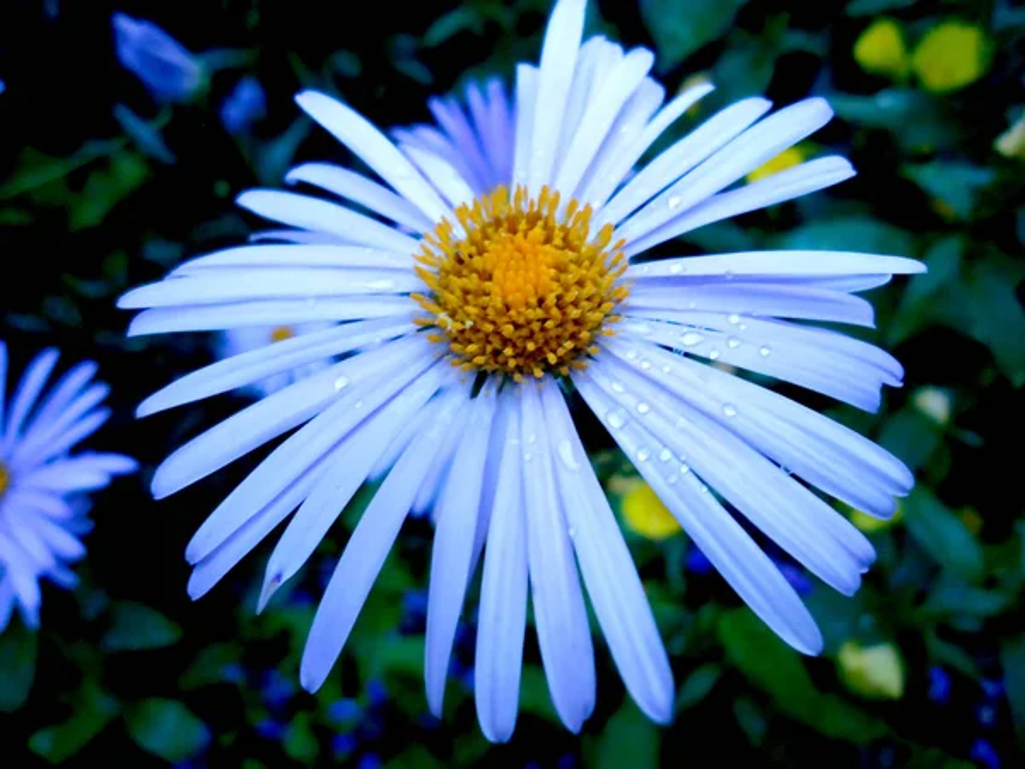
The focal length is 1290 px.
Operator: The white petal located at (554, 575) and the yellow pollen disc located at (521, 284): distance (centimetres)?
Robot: 2.3
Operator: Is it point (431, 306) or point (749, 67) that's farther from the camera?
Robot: point (749, 67)
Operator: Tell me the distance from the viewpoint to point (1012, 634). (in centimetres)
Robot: 10.5
